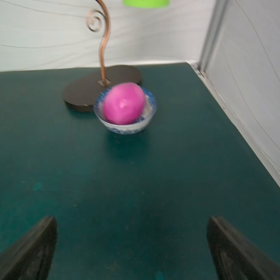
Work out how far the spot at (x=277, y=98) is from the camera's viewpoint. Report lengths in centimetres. 32.3 centimetres
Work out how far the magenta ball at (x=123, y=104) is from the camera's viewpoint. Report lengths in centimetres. 27.6 centimetres
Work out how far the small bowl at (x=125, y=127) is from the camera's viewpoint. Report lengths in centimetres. 27.8 centimetres
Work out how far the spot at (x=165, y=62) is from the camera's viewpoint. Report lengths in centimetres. 54.8 centimetres
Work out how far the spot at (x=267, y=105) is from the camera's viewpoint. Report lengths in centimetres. 34.4 centimetres
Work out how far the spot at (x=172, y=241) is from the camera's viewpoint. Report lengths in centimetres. 21.6 centimetres
